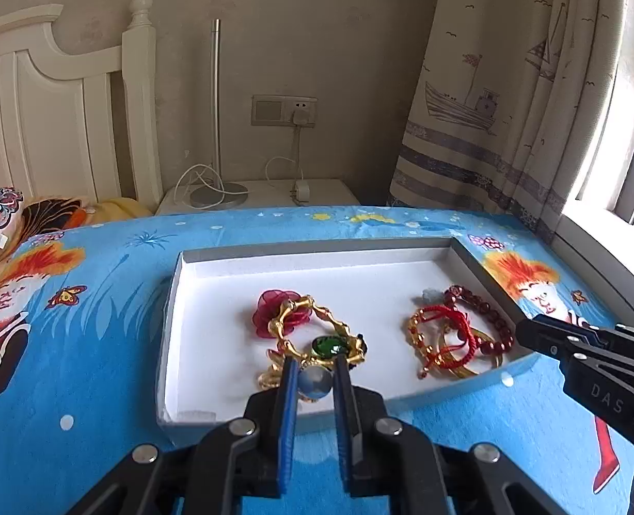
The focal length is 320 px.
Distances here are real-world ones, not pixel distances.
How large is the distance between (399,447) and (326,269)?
253 mm

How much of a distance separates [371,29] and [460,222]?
0.646m

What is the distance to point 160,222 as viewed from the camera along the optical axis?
362 mm

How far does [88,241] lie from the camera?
315 mm

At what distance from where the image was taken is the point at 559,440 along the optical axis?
0.545ft

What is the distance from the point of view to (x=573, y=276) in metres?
0.378

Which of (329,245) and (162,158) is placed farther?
(162,158)

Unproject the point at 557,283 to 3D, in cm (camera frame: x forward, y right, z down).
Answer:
(35.4, 33.9, 2.7)

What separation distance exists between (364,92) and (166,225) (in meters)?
0.714

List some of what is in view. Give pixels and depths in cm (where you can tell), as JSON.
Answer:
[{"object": "nightstand", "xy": [260, 197], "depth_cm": 79.4}, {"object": "shallow grey box", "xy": [193, 259], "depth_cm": 27.9}, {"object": "curtain", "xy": [498, 94], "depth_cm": 54.5}, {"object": "grey pearl earring", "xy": [316, 384], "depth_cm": 11.7}, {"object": "white headboard", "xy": [33, 119]}]

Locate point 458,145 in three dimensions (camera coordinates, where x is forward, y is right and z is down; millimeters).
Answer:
(608, 302, -246)

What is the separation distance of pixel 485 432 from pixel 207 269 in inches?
10.72

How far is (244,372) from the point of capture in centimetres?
20.9

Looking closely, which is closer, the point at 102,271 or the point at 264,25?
the point at 102,271

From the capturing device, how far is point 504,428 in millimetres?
182

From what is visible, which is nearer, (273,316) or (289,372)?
(289,372)

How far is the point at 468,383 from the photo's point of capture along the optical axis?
190mm

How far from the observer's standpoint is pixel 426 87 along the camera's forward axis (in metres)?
0.618
